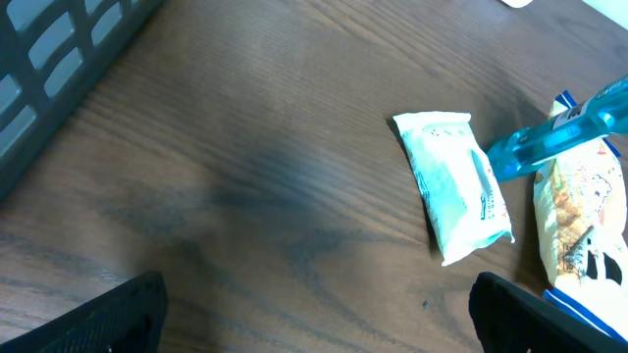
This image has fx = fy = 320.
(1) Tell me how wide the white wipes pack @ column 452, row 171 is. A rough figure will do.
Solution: 56 mm
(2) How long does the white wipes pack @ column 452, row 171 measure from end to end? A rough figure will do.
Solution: 115 mm
